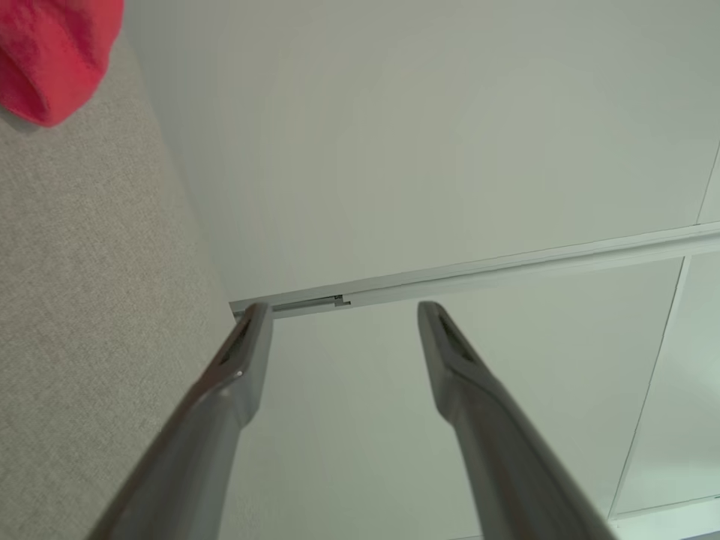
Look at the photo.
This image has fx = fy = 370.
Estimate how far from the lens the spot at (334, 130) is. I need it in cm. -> 61.6cm
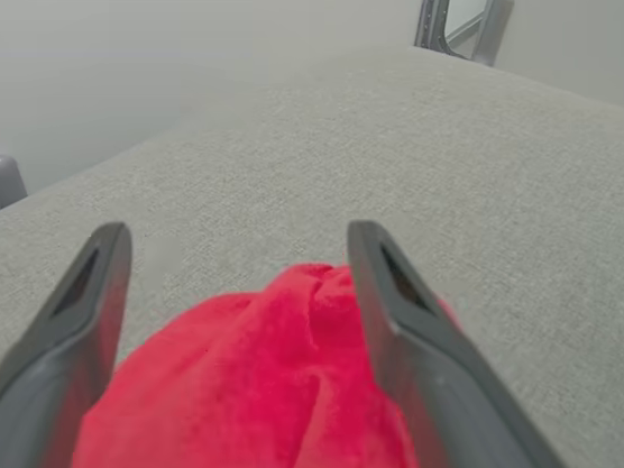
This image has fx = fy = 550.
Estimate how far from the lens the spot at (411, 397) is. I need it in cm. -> 7.8cm
